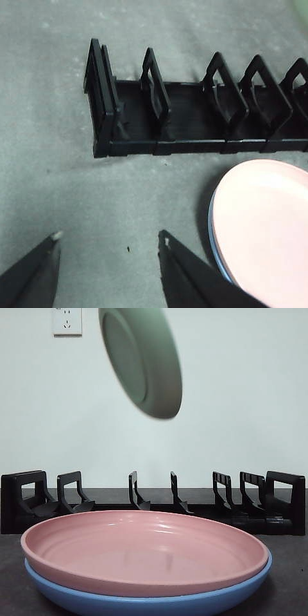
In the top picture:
Question: Sideways move to line up with the pink plate at (277, 228), please.
Answer: Right by 19.2 centimetres.

Question: Compute the distance along the gripper's forward axis from the finger tips to the pink plate at (277, 228).
Answer: 21.0 centimetres.

